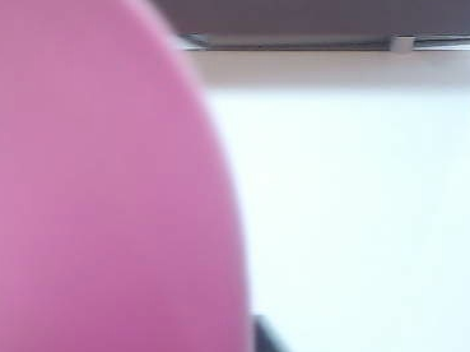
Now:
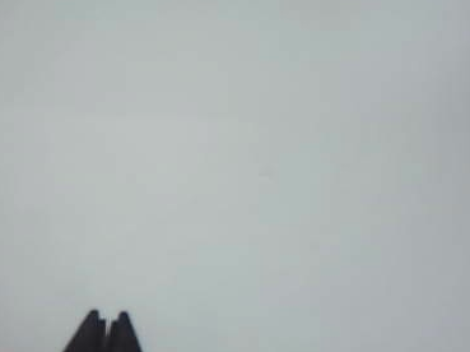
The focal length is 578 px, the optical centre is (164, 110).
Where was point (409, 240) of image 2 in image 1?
out of view
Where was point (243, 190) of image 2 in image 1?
out of view
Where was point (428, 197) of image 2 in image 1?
out of view
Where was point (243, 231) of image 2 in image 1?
out of view
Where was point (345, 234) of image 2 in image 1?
out of view
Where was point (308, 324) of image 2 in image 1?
out of view
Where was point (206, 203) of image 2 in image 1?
out of view
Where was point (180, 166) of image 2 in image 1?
out of view
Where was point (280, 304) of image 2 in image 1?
out of view
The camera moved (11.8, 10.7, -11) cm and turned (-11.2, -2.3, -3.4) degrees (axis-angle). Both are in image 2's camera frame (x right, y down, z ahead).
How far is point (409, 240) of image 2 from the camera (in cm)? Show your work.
In image 1: out of view, so can't triangulate
Depth by eye ≈ 28.3 cm
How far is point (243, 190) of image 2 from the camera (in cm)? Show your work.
In image 1: out of view, so can't triangulate
Depth by eye ≈ 30.3 cm
